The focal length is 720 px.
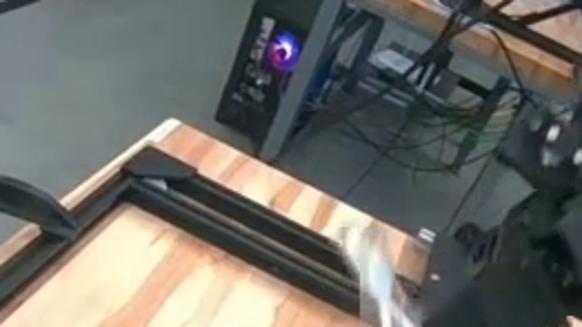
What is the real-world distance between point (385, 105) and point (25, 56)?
1.380m

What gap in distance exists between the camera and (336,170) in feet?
7.844

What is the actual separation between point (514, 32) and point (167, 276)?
4.623 ft

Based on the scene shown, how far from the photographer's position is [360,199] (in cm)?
228.3

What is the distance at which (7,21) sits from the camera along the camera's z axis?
2.733 meters

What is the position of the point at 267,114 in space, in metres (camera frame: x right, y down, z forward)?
(-0.081, -0.162, 2.490)

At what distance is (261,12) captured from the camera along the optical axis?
2456 millimetres

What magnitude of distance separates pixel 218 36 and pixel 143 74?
641 millimetres

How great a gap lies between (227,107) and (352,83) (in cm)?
51.6

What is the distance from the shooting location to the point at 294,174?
2.289 metres

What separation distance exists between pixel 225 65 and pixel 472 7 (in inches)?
57.22

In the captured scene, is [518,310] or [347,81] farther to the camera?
[347,81]

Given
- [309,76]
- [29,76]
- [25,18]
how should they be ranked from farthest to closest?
[25,18] → [29,76] → [309,76]

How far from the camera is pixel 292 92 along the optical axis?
6.522 feet

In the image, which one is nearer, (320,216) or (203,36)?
(320,216)

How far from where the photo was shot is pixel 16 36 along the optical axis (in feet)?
8.733

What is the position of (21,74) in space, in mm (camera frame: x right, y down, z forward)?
(-917, -298, 2465)

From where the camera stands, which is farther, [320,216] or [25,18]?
[25,18]

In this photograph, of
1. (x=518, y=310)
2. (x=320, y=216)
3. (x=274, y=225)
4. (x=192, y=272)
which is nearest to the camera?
(x=518, y=310)

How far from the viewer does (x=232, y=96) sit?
8.451 ft

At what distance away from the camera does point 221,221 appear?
700mm

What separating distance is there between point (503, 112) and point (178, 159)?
2436 mm

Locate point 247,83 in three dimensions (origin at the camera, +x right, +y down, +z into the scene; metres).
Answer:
(-0.150, -0.270, 2.524)
